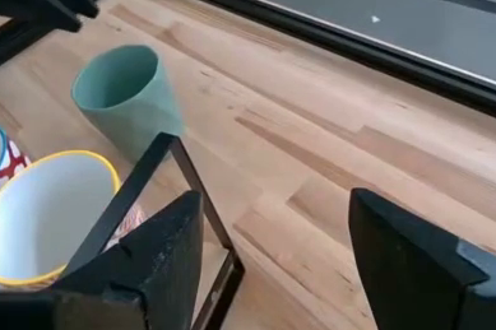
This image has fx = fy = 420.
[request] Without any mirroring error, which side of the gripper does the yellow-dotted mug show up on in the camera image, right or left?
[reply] Left.
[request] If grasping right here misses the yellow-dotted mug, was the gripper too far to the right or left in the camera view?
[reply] Right.
